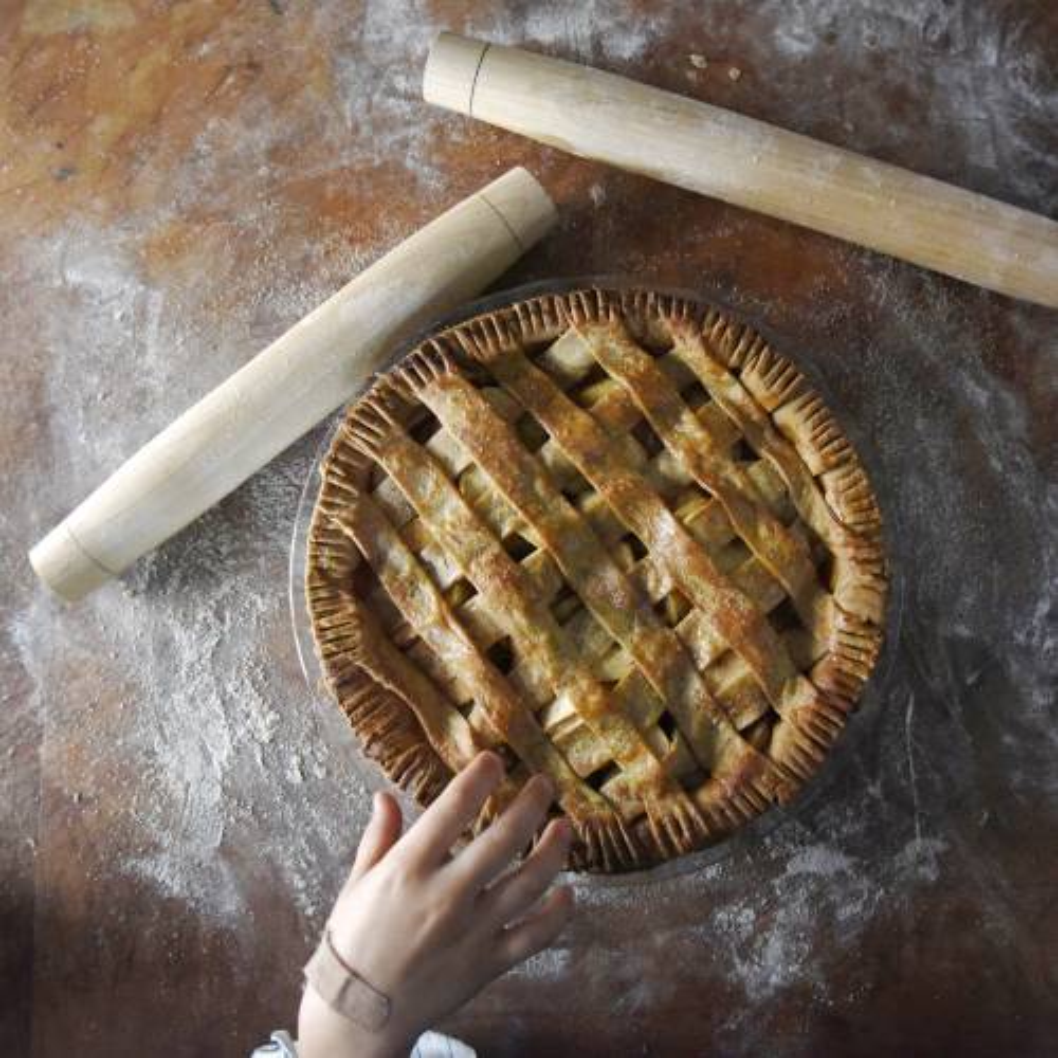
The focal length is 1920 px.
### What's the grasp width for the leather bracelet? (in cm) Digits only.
1.7

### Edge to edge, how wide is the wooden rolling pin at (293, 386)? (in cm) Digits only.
3.9

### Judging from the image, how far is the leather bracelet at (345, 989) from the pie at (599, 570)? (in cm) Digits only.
20.3

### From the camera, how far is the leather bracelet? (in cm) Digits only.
76.0

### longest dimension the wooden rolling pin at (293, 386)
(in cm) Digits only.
28.3

